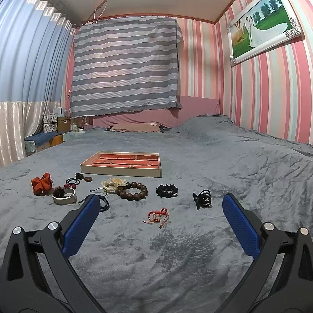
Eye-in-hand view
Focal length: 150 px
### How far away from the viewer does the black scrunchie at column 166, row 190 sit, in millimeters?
I'd estimate 459 millimeters.

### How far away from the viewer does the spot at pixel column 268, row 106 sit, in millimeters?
I'd estimate 1076 millimeters.

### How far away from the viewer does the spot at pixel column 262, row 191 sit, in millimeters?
I'd estimate 388 millimeters.

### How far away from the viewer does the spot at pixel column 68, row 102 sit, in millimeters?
I'd estimate 2189 millimeters.

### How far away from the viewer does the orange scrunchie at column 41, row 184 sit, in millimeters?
I'd estimate 362 millimeters.

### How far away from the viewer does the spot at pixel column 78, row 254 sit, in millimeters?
I'd estimate 197 millimeters.

